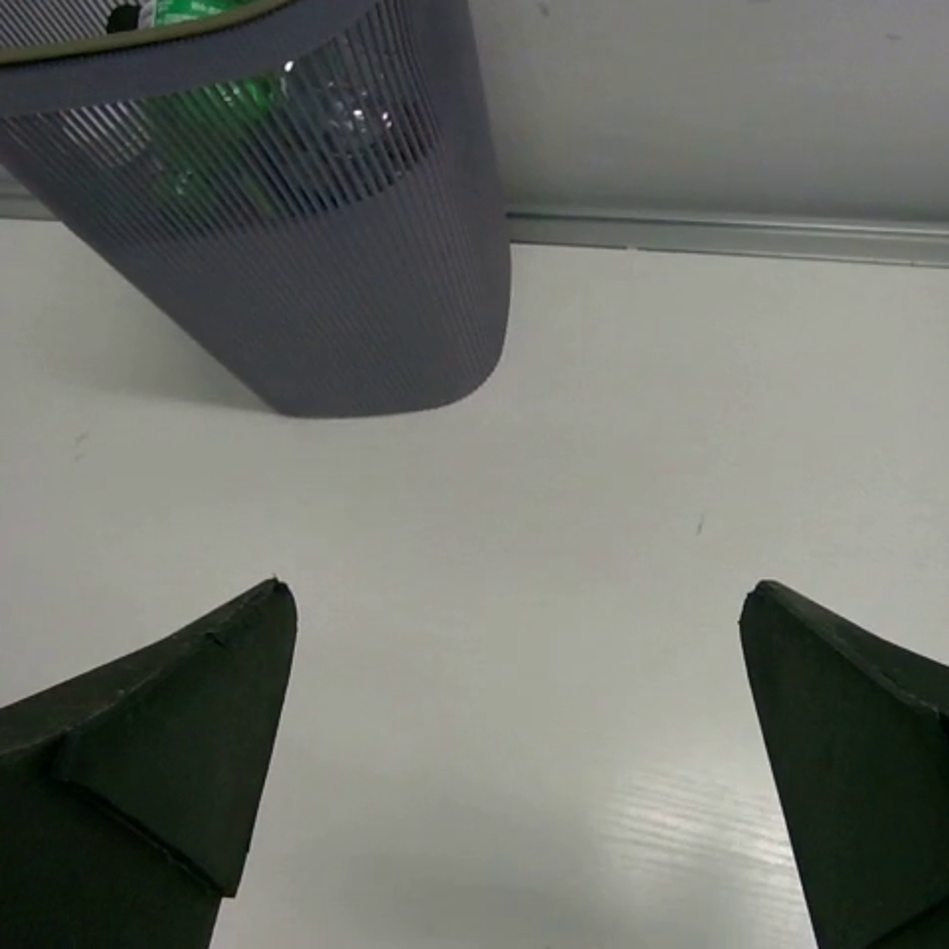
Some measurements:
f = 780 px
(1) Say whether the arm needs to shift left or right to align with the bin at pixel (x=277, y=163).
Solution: left
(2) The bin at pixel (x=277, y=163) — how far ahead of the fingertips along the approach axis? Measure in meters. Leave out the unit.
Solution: 0.249
